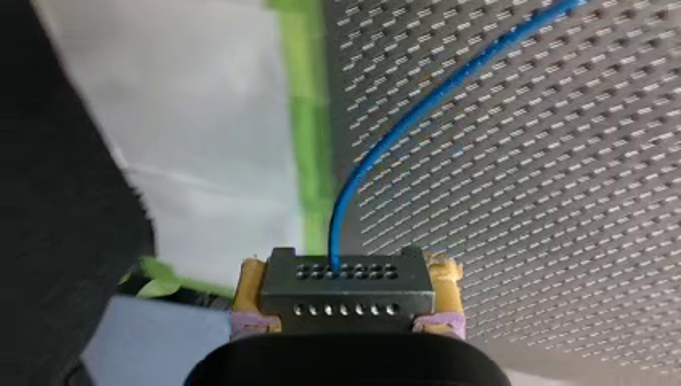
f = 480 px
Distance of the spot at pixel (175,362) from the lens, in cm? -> Depth: 84.3 centimeters.
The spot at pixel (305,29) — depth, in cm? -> I'd say 42.7 centimeters.
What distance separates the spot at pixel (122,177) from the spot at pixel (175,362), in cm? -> The distance is about 34.8 centimeters.
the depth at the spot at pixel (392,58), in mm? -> Around 417 millimeters.
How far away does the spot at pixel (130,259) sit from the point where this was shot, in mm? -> Depth: 720 millimeters.
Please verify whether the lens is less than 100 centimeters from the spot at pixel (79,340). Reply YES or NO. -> YES
